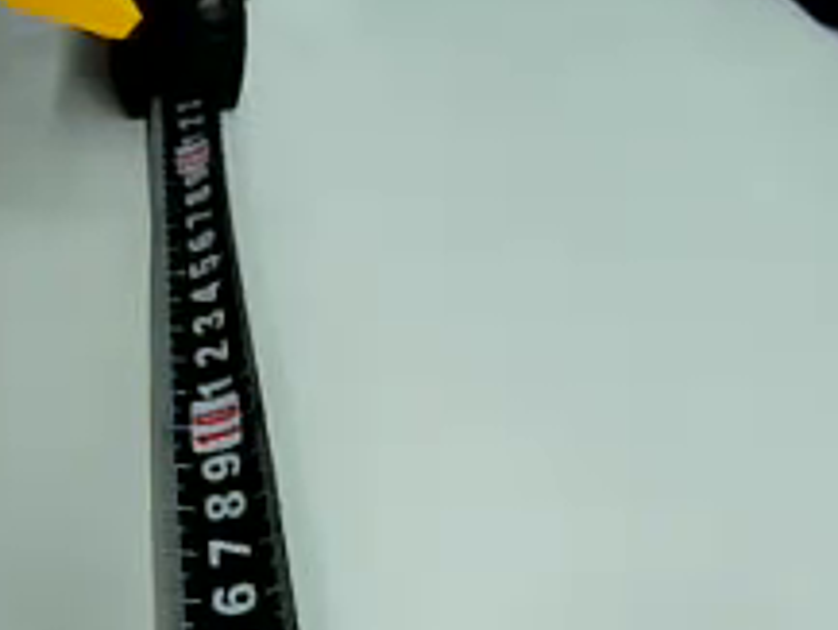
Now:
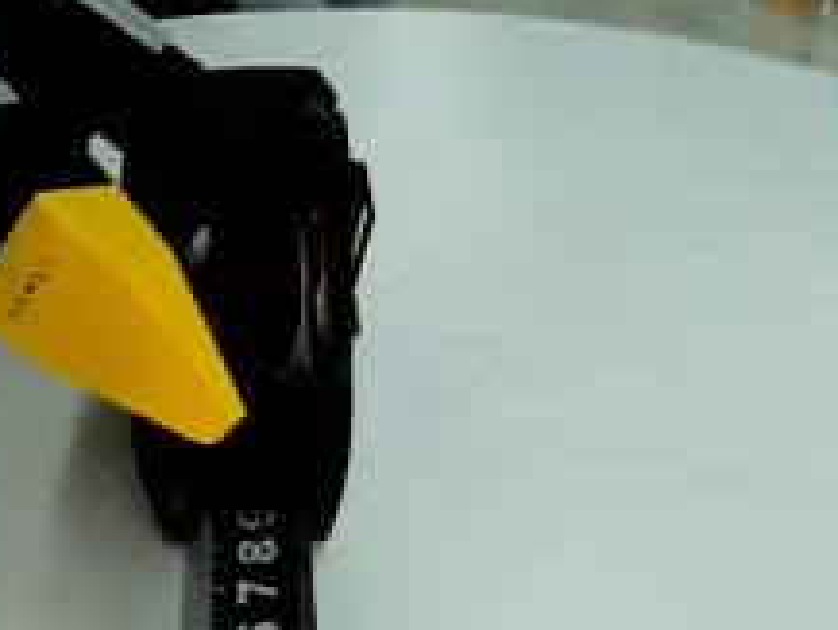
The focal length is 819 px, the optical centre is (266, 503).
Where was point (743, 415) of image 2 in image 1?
[543, 60]
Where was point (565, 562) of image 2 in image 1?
[411, 126]
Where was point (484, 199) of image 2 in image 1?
out of view
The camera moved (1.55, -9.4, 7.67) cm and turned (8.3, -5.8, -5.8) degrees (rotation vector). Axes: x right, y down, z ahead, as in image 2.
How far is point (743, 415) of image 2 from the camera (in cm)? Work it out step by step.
Match in image 1: (543, 60)
Lens distortion: too large to triangulate
Depth ≈ 20.3 cm
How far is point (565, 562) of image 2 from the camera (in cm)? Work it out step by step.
Match in image 1: (411, 126)
Lens distortion: too large to triangulate
Depth ≈ 17.7 cm
